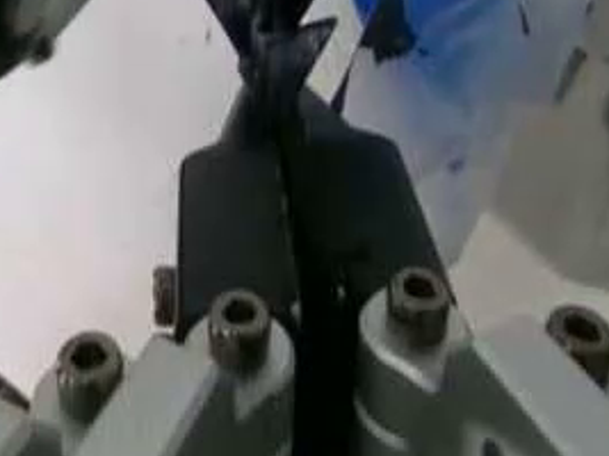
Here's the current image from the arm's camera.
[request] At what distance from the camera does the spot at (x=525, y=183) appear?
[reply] 419 millimetres
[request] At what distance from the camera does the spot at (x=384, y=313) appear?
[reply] 98 millimetres
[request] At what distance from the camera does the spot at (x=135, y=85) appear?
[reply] 544 millimetres
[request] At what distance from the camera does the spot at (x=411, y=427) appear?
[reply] 95 millimetres
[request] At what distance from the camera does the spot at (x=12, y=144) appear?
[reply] 628 millimetres
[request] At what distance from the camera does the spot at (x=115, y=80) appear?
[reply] 548 millimetres
